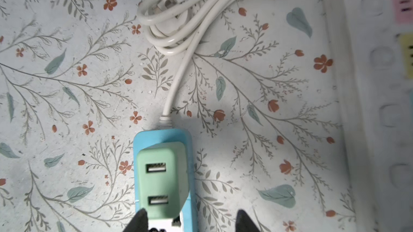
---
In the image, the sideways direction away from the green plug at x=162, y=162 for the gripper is right.
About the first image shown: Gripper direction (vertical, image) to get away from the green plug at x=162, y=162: down.
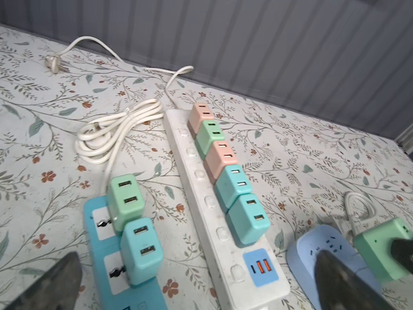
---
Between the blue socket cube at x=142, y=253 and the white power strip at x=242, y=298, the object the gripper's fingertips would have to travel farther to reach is the white power strip.
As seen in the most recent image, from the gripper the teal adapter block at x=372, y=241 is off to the right.
